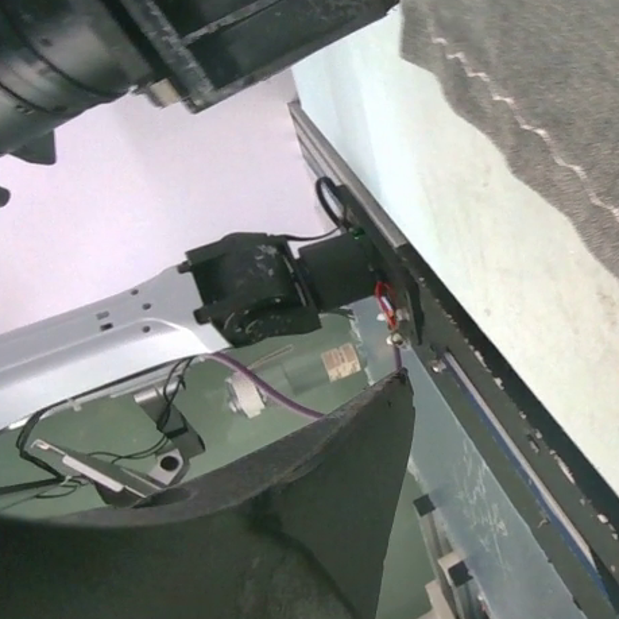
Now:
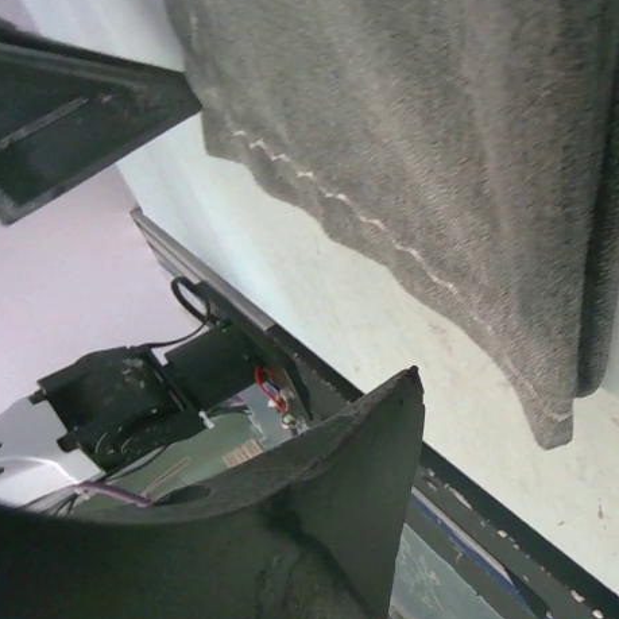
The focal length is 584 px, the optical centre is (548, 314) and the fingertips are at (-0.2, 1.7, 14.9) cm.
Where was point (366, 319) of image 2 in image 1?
[519, 266]
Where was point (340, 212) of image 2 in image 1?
[534, 148]
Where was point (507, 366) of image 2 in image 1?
out of view
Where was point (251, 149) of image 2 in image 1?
[448, 60]
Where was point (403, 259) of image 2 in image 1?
[599, 216]
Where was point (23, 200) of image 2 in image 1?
[220, 85]
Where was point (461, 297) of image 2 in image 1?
out of view
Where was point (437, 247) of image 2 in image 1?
out of view
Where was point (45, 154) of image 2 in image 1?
[244, 42]
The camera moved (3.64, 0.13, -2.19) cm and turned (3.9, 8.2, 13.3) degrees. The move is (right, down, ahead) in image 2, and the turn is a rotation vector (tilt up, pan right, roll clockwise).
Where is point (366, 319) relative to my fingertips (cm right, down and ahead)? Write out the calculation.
Match in image 1: (519, 266)
Lens distortion: small
With the camera's turn undone = (519, 266) rotated by (-3.9, -8.2, -13.3) degrees = (429, 323)
Disparity in x = 429 - 366 = 63 px
Pixels from centre = 429 - 548 = -119 px
Depth = (focal length · move right - pixels from centre · move ahead) / disparity = (584 · 3.64 - (-119) · (-2.19)) / 63 = (2125.76 - 260.61) / 63 = 1865.15 / 63 = 29.6 cm
Right of the camera = (x - centre x) · depth / focal length = (366 - 548) · 29.6 / 584 = -9.2 cm
Down from the camera = (y - centre y) · depth / focal length = (319 - 314) · 29.6 / 584 = 0.3 cm
From the fingertips = (right, down, depth) - fingertips = (-9.2, 0.3, 29.6) - (-0.2, 1.7, 14.9) = (-9.0, -1.4, 14.7) cm
Between the fingers? no
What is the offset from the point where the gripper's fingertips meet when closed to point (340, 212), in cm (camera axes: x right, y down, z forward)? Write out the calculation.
Match in image 1: (534, 148)
Lens distortion: small
With the camera's turn undone = (534, 148) rotated by (-3.9, -8.2, -13.3) degrees = (418, 205)
Disparity in x = 418 - 340 = 78 px
Pixels from centre = 418 - 548 = -130 px
Depth = (focal length · move right - pixels from centre · move ahead) / disparity = (584 · 3.64 - (-130) · (-2.19)) / 78 = (2125.76 - 284.7) / 78 = 1841.06 / 78 = 23.6 cm
Right of the camera = (x - centre x) · depth / focal length = (340 - 548) · 23.6 / 584 = -8.4 cm
Down from the camera = (y - centre y) · depth / focal length = (212 - 314) · 23.6 / 584 = -4.1 cm
From the fingertips = (right, down, depth) - fingertips = (-8.4, -4.1, 23.6) - (-0.2, 1.7, 14.9) = (-8.2, -5.8, 8.7) cm
Between the fingers? no
